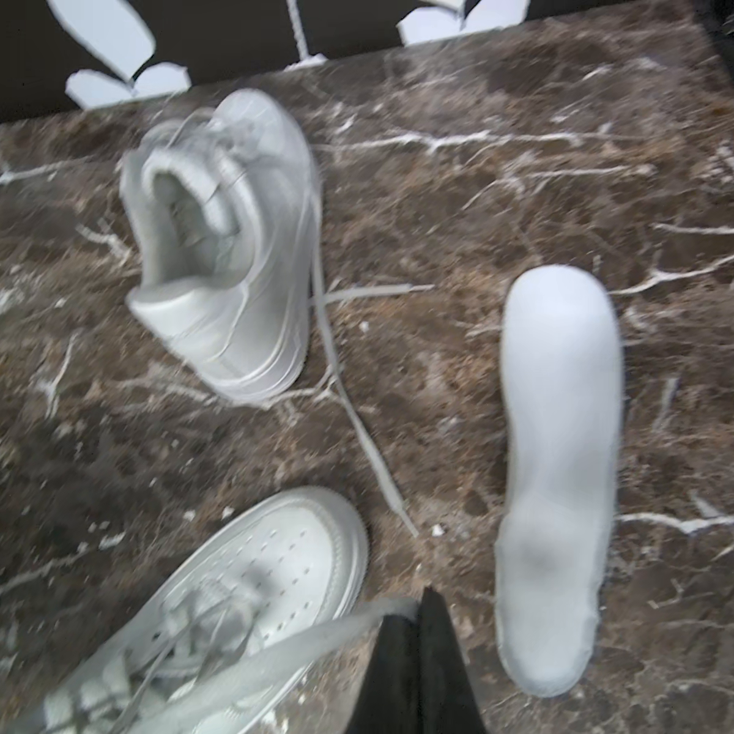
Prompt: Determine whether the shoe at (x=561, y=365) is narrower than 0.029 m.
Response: No

